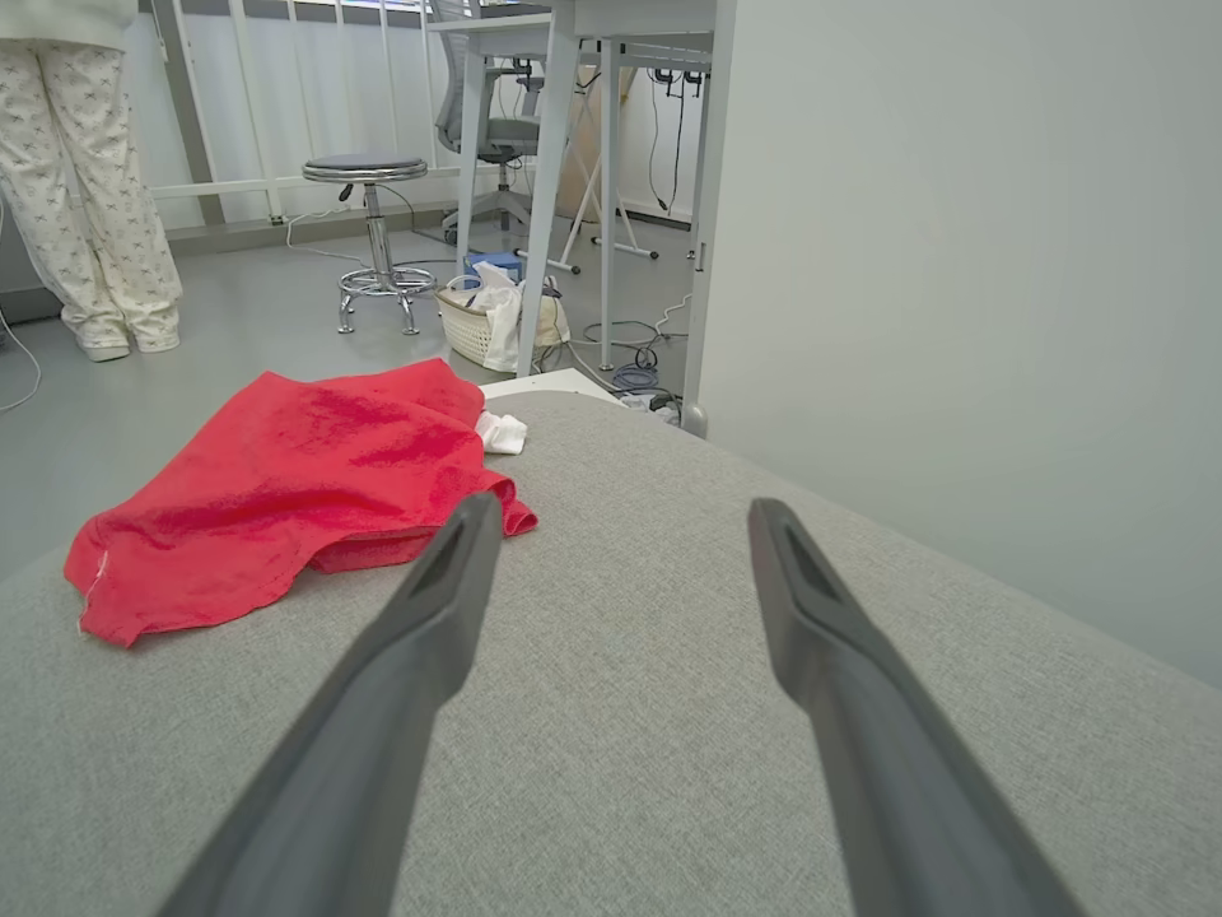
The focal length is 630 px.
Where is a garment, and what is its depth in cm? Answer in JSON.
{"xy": [40, 87], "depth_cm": 127.5}
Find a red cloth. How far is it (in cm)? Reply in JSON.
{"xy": [323, 475], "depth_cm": 38.1}
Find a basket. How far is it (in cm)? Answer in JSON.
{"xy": [465, 322], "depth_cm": 158.7}
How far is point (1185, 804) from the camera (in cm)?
24.6
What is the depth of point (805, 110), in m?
0.595
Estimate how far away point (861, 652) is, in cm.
7.6
